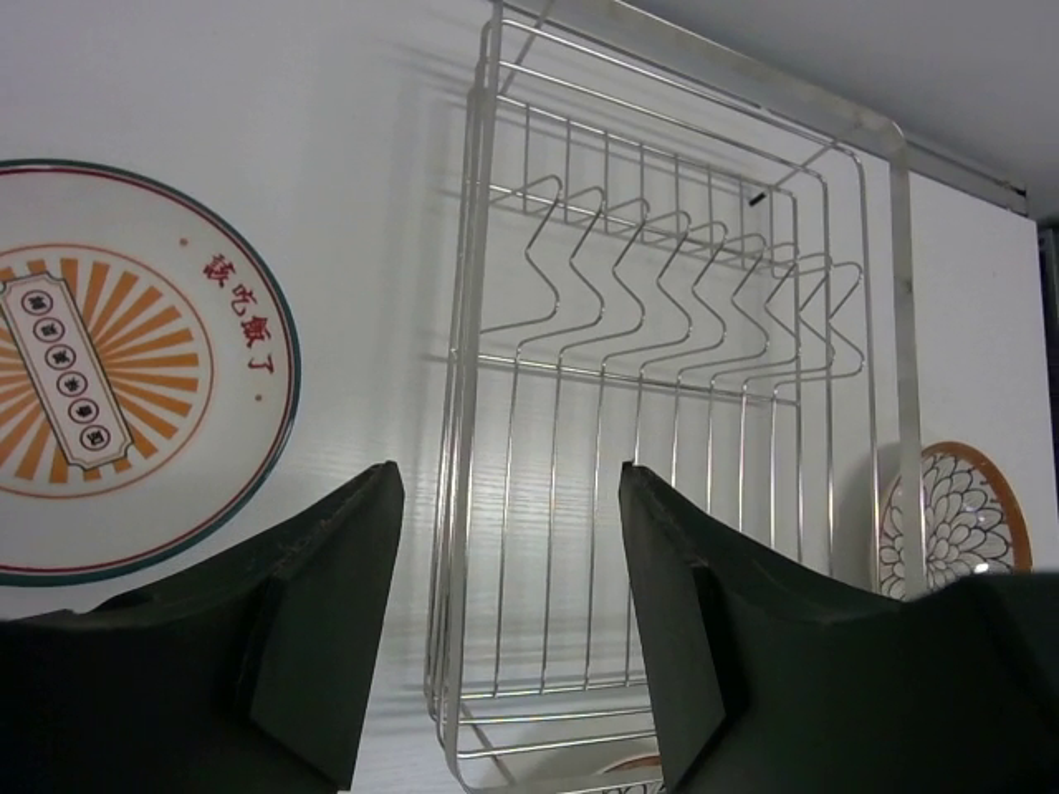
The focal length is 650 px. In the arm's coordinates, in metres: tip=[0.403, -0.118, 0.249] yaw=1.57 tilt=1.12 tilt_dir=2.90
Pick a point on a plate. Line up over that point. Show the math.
Plate: at (149, 339)
Where the gripper would land: (334, 508)
Error right in the picture ≈ -0.096 m
Error up in the picture ≈ 0.084 m
Picture right, in the arm's axes = (cos(yaw), sin(yaw)) = (cos(1.57), sin(1.57)) = (0.001, 1.000)
Picture up, in the arm's axes = (-sin(yaw), cos(yaw)) = (-1.000, 0.001)
Move = error right × picture right + error up × picture up = -0.096 × (0.001, 1.000) + 0.084 × (-1.000, 0.001) = (-0.084, -0.096) m
New position = tip + move = (0.403, -0.118) + (-0.084, -0.096) = (0.319, -0.214) m
Length of the move = √((-0.084)² + (-0.096)²) = 0.128 m
Already lined up (within 0.02 m)? 0.128 ≥ 0.02, so no
